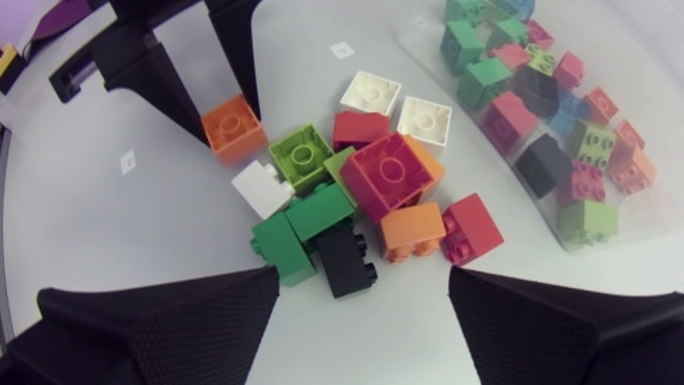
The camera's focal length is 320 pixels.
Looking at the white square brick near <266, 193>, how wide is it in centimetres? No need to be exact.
2 cm.
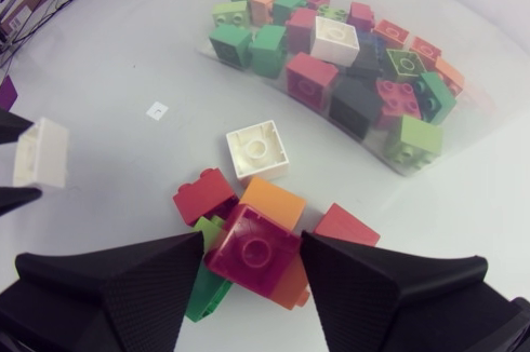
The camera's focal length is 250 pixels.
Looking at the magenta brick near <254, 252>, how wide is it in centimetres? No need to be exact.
3 cm.
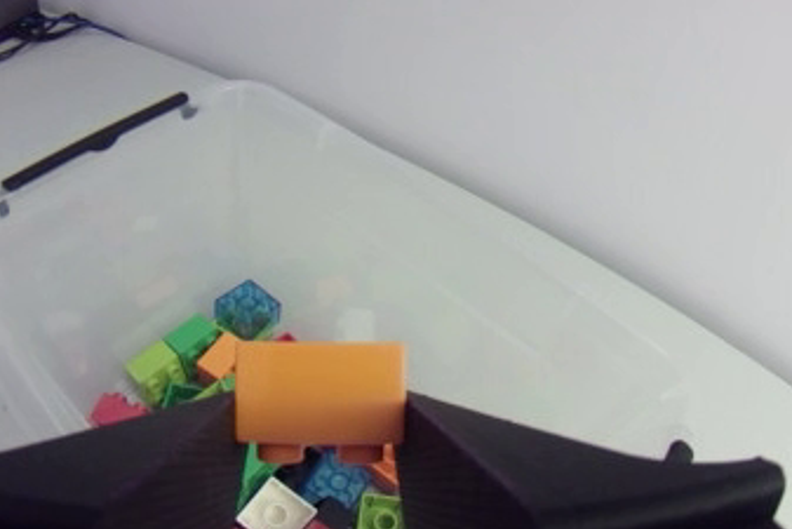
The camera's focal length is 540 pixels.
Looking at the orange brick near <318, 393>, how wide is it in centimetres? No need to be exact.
2 cm.
